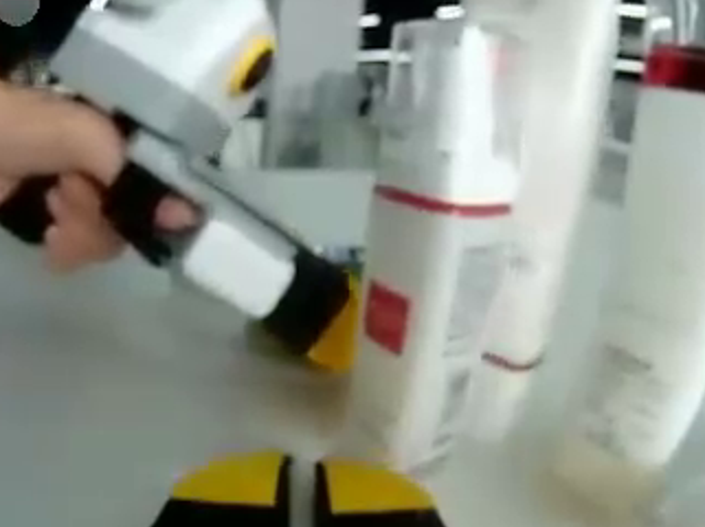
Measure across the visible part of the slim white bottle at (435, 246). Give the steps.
Real size ≈ 3.4 cm
Edge pixels: (366, 238), (506, 255)
Size in the image = √((506 - 366)² + (255 - 238)²) = 141 px
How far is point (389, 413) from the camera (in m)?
0.11
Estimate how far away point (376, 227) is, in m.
0.11
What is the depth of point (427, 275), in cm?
9.9
